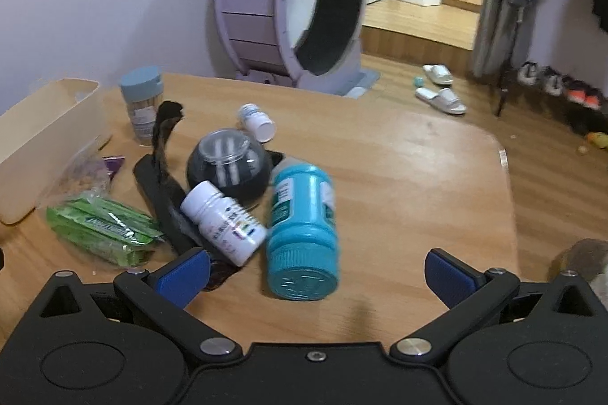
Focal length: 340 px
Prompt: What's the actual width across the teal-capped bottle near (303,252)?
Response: 4.1 cm.

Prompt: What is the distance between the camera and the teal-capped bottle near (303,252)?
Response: 18.7 cm.

